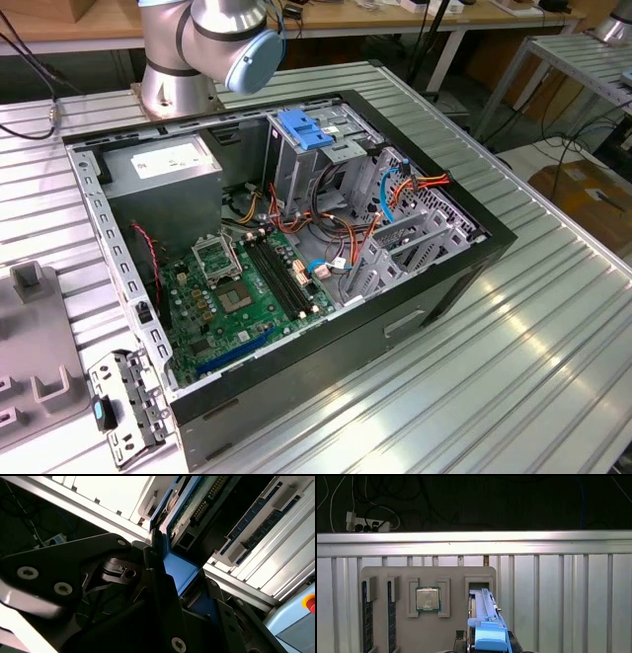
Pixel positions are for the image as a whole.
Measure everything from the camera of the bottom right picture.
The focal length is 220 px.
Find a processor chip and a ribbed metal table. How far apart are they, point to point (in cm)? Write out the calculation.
Processor chip: at (428, 599), depth ≈ 32.5 cm
Ribbed metal table: at (573, 609), depth ≈ 35.1 cm
Offset across the image ≈ 22.9 cm
Depth offset = 35.1 − 32.5 = 2.6 cm
Total distance = √(offset across the image² + depth offset²) = √(22.9² + 2.6²) = 23.0 cm
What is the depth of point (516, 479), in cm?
116.5
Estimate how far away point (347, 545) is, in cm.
34.2
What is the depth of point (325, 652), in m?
0.35
